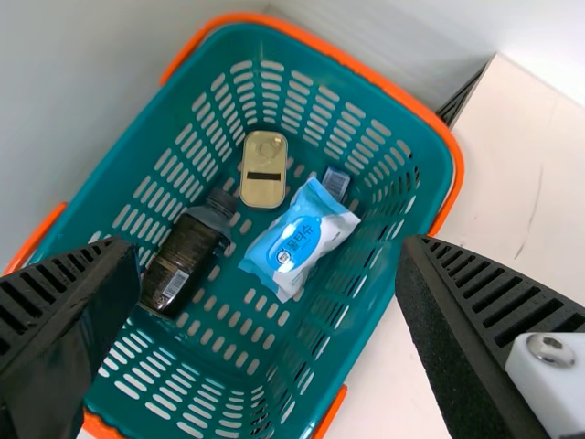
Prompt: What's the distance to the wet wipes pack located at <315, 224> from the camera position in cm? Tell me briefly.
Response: In camera coordinates, the wet wipes pack located at <315, 224> has a depth of 42.4 cm.

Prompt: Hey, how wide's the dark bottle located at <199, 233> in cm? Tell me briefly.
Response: Measured across, the dark bottle located at <199, 233> comes to 5.8 cm.

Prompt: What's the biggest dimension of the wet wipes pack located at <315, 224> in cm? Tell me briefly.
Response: Physically, the wet wipes pack located at <315, 224> is about 14.0 cm in length.

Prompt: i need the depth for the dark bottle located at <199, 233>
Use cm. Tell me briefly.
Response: The depth of the dark bottle located at <199, 233> is 41.4 cm.

